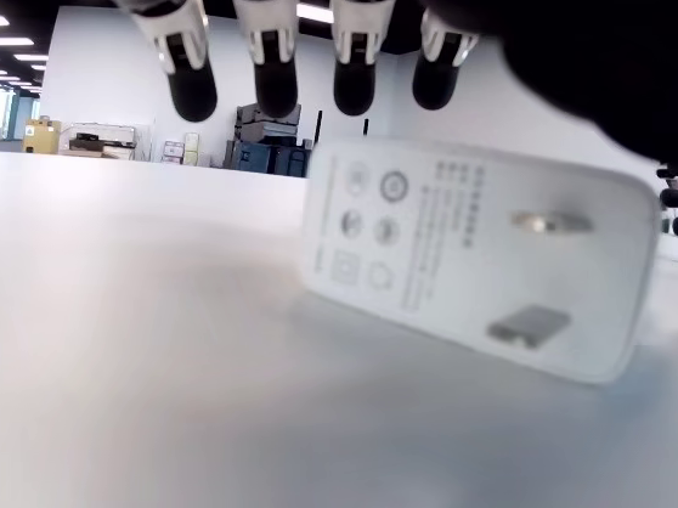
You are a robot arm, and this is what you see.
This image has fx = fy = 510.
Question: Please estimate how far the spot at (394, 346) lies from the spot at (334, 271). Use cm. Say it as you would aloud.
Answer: Two centimetres

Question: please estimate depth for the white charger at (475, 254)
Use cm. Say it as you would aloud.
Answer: Six centimetres

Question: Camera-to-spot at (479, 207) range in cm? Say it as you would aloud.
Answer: Six centimetres

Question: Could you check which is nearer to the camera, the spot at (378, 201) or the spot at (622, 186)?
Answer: The spot at (622, 186)

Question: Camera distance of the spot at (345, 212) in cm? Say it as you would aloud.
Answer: Eight centimetres

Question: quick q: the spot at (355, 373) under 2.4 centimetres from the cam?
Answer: No

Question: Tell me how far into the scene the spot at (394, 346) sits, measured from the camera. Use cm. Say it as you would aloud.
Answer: Seven centimetres

